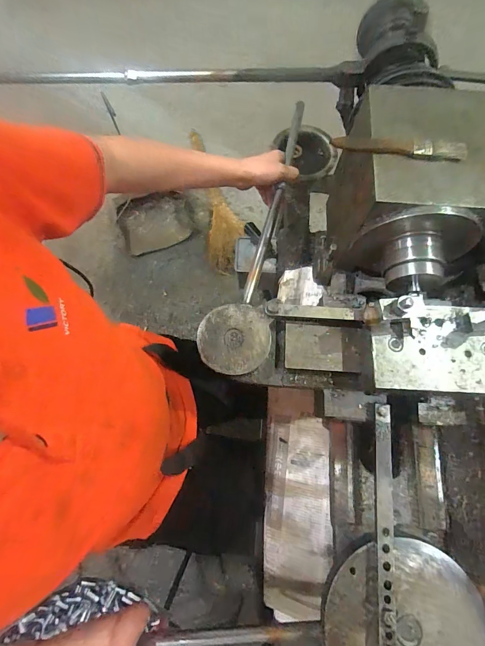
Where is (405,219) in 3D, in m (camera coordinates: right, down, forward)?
(0.187, -0.119, 0.377)

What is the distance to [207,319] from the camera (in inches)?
17.91

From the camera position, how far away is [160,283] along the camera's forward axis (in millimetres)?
1433

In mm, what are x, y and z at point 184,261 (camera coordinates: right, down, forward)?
(-260, -275, 1454)

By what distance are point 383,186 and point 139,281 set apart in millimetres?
1217

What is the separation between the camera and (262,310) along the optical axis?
45.9 cm

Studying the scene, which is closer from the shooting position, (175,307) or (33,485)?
(33,485)

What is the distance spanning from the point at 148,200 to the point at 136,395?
4.470 ft

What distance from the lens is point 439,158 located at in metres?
0.377

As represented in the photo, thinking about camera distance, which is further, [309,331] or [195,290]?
[195,290]

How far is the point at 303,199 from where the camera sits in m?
0.729

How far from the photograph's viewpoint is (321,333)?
462mm

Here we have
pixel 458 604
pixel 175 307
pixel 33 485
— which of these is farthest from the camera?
pixel 175 307

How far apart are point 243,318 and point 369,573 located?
1.152 feet

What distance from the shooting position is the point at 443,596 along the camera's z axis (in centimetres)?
39.1

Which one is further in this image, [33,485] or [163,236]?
[163,236]

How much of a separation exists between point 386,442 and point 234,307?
268 mm

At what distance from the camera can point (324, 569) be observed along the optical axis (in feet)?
1.574

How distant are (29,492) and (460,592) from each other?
48.8 centimetres

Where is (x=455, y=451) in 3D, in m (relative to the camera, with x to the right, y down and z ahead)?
(0.371, 0.225, 0.570)

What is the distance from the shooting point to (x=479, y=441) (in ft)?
1.856

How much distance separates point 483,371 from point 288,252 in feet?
1.347

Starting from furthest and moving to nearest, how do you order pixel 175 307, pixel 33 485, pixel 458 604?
pixel 175 307 > pixel 458 604 > pixel 33 485
